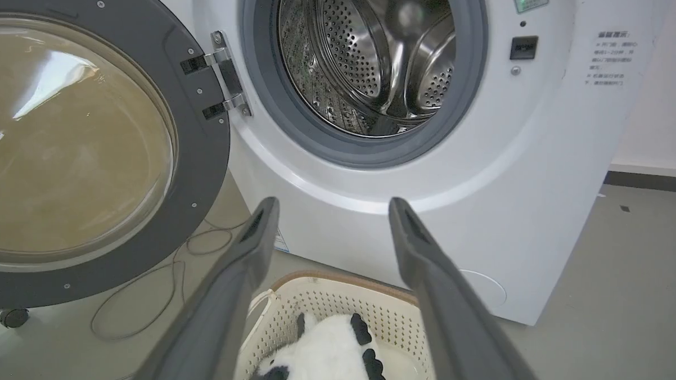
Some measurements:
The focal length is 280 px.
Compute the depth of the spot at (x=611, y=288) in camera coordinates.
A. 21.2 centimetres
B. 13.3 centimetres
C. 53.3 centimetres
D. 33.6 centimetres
C.
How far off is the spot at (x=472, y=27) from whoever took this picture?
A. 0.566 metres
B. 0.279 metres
B.
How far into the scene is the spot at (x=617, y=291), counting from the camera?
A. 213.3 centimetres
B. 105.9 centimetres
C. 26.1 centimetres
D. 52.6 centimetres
D.
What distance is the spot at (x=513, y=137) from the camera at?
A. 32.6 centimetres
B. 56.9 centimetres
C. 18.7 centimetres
A.
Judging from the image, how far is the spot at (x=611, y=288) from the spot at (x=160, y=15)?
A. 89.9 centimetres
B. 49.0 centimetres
A.
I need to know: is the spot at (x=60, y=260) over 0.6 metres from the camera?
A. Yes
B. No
B.
